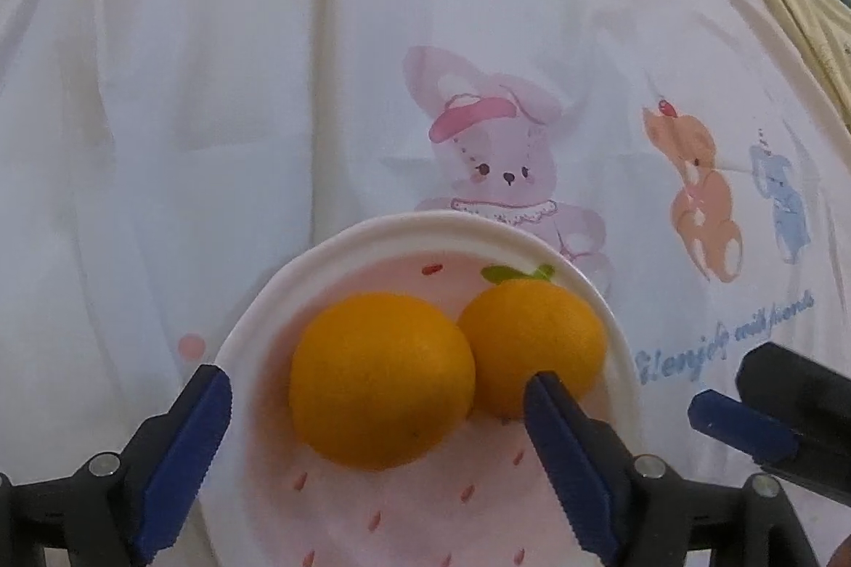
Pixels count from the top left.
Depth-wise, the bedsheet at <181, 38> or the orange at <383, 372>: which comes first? The orange.
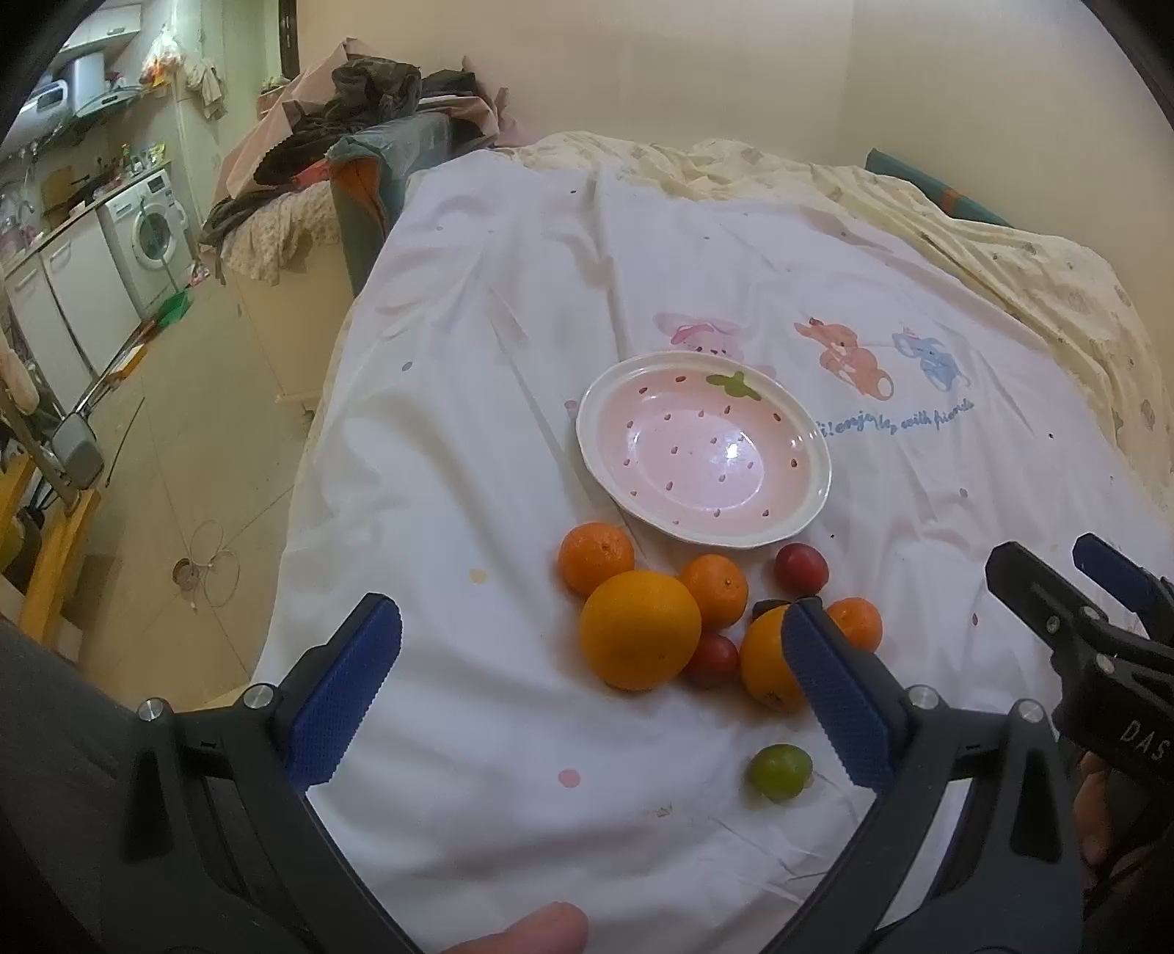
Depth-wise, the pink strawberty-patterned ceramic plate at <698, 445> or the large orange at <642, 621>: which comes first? The large orange.
